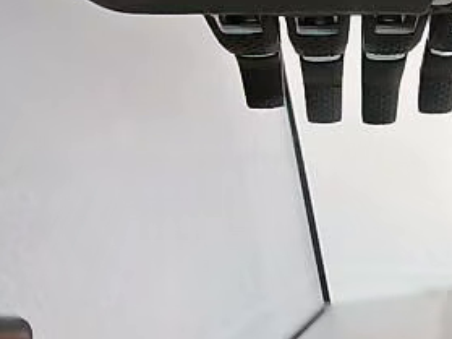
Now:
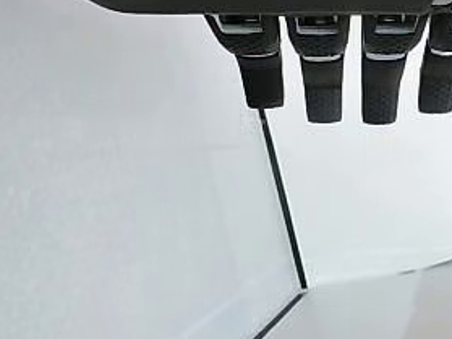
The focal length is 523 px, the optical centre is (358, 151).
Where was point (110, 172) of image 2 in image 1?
[154, 177]
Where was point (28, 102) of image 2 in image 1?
[83, 107]
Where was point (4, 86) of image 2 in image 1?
[62, 90]
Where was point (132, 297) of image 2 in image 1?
[167, 300]
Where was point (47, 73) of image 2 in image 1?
[102, 80]
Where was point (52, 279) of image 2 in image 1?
[96, 277]
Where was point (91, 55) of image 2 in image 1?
[142, 65]
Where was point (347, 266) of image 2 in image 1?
[372, 284]
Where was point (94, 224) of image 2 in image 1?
[137, 227]
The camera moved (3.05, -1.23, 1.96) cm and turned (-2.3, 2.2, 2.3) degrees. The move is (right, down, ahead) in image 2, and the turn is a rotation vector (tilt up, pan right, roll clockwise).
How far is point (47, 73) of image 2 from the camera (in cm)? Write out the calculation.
In image 1: (102, 80)
Lens distortion: small
Corrected for the turn = (102, 80) rotated by (2.3, -2.2, -2.3) degrees = (72, 68)
Disparity in x = 72 − 47 = 25 px
Pixels from centre = 72 − 358 = -286 px
Depth = (focal length × move right − pixels from centre × move ahead) / disparity = (523 × 3.05 − (-286) × 1.96) / 25 = (1595.15 − (-560.56)) / 25 = 2155.71 / 25 = 86.2 cm
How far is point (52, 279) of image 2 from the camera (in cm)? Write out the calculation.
In image 1: (96, 277)
Lens distortion: small
Corrected for the turn = (96, 277) rotated by (2.3, -2.2, -2.3) degrees = (78, 268)
Disparity in x = 78 − 52 = 26 px
Pixels from centre = 78 − 358 = -280 px
Depth = (focal length × move right − pixels from centre × move ahead) / disparity = (523 × 3.05 − (-280) × 1.96) / 26 = (1595.15 − (-548.8)) / 26 = 2143.95 / 26 = 82.5 cm
